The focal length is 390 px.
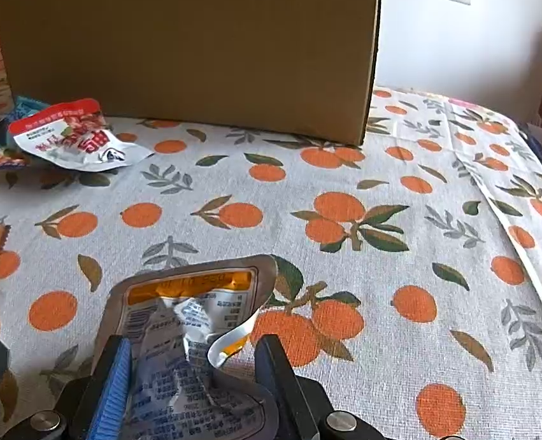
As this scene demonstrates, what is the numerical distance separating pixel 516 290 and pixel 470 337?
0.157ft

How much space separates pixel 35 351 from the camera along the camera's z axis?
0.379 feet

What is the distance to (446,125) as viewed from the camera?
32.1 centimetres

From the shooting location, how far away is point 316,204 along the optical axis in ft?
0.664

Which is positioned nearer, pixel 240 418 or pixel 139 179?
pixel 240 418

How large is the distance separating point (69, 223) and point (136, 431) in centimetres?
12.2

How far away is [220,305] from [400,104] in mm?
297

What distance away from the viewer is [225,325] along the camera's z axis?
0.380ft

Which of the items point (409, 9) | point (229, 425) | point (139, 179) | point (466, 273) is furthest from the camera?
point (409, 9)

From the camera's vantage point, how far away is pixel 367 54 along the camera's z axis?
0.220 m

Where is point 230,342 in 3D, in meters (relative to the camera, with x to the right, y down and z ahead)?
(-0.011, 0.035, 0.108)

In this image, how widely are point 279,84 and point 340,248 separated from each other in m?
0.124

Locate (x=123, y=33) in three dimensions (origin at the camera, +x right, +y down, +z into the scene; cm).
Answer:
(-9.6, -13.2, 23.7)

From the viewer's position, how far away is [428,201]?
0.215 meters

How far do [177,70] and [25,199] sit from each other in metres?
0.132

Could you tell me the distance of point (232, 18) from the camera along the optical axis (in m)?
0.222

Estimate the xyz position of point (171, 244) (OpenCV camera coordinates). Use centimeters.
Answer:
(-4.4, 1.1, 16.9)

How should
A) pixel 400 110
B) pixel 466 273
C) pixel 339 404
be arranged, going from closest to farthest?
pixel 339 404
pixel 466 273
pixel 400 110

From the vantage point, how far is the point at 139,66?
25.2cm

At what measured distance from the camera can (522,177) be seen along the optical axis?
10.22 inches

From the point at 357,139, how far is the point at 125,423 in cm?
22.1

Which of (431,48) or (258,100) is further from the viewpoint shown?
(431,48)

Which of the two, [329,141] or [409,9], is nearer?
[329,141]
